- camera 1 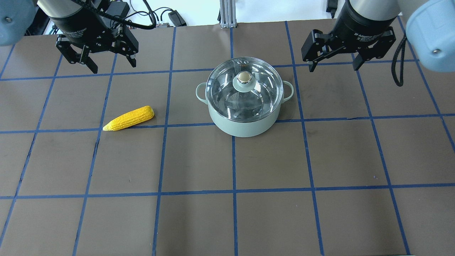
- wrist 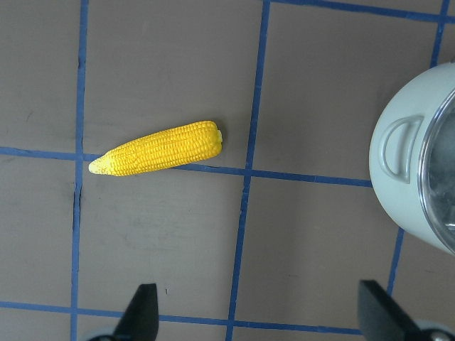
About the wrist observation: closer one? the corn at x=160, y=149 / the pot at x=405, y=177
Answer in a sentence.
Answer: From the camera's viewpoint, the closer of the corn at x=160, y=149 and the pot at x=405, y=177 is the pot.
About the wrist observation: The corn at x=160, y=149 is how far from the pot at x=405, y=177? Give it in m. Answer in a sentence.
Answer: Going straight from the pot at x=405, y=177 to the corn at x=160, y=149 covers 0.288 m.
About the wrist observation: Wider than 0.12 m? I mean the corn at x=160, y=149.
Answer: no
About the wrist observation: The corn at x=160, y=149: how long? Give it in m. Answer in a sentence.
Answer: Taking its longest dimension, the corn at x=160, y=149 measures about 0.186 m.
